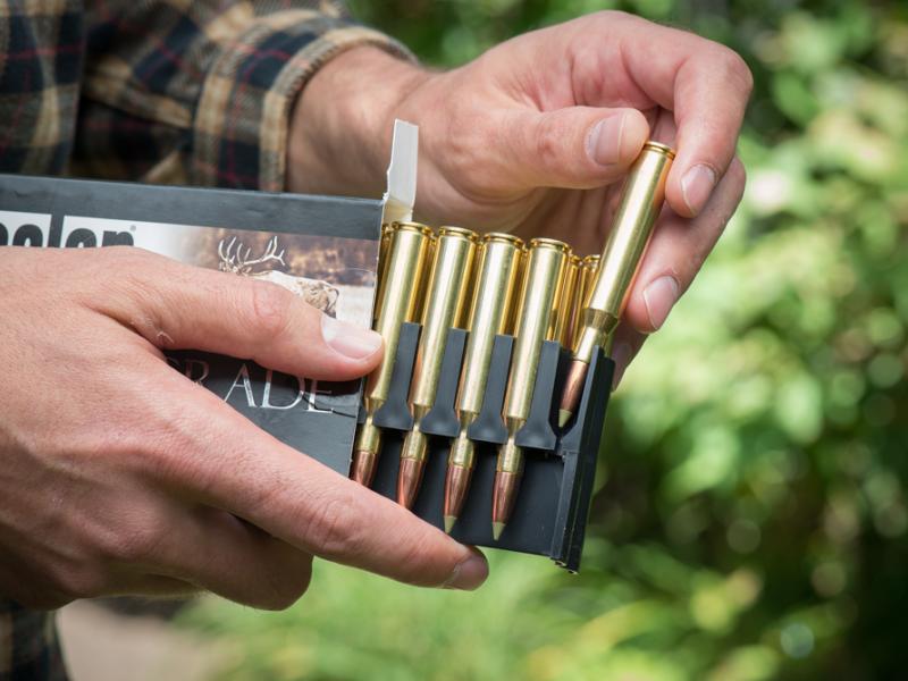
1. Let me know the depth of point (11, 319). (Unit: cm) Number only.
38.7
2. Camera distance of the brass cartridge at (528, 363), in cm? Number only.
40.9
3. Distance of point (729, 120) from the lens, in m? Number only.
0.441
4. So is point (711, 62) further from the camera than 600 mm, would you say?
no
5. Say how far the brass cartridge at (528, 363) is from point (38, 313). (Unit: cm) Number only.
12.9
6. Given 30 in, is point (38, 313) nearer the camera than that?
yes
